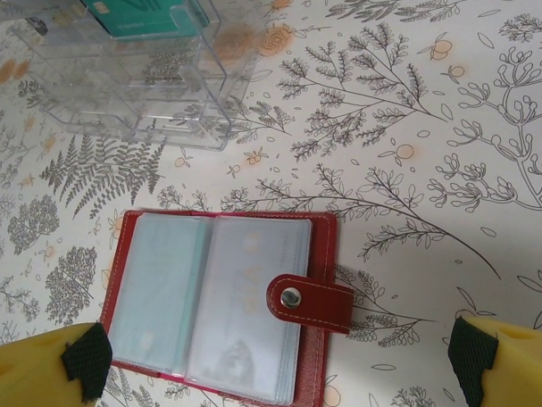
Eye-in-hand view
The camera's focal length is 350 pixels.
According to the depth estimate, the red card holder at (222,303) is 198 mm from the camera.
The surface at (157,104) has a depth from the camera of 296 mm.
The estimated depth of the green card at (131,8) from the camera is 225 mm.
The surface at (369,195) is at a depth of 192 mm.
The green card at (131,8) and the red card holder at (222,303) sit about 195 mm from each other.
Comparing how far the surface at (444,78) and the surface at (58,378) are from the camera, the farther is the surface at (444,78).
